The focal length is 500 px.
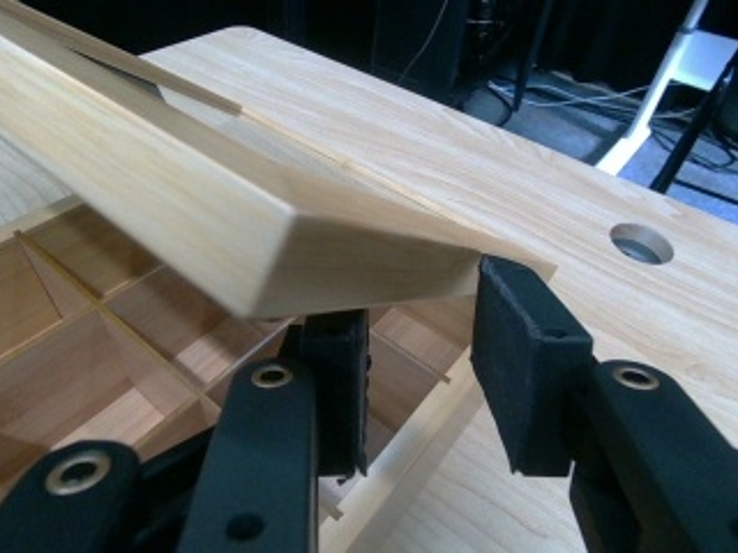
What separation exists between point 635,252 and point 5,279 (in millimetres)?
434

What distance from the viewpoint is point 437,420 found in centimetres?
19.3

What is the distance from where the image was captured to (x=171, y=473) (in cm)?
6.4

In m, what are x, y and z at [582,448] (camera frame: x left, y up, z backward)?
(-0.031, -0.025, -0.073)

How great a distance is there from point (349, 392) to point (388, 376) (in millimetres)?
157

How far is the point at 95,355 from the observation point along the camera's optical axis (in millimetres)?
233

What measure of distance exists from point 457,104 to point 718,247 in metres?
1.489

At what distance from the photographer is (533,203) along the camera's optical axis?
1.394ft

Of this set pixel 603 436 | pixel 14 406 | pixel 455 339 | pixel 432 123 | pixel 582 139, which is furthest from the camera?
pixel 582 139

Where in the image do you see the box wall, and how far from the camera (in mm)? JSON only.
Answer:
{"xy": [409, 455], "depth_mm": 182}

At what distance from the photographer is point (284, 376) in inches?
2.84

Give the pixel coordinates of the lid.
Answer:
[171, 197]

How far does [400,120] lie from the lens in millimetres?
506

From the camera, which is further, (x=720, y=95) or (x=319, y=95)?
(x=720, y=95)

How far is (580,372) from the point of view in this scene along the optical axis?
0.243 ft

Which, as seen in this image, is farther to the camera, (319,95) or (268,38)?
(268,38)

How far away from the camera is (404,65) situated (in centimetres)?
152.5

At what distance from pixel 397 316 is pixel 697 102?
1943 mm

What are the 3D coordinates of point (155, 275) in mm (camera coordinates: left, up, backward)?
(102, 1, -239)
